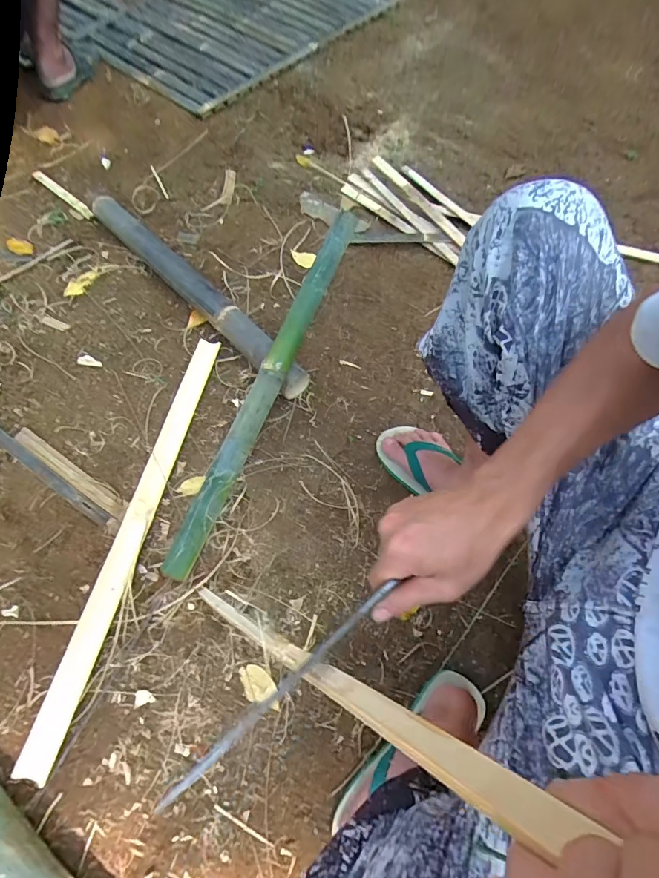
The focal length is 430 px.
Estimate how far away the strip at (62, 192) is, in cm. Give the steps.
Endpoints: (32, 172), (92, 217)
Real size: about 19.2 cm
Size in the image = sqrt((92 - 32)^2 + (217 - 172)^2) = 75 px
Distance = focal length * real size / size in the image = 430 * 19.2 / 75 = 110.1 cm
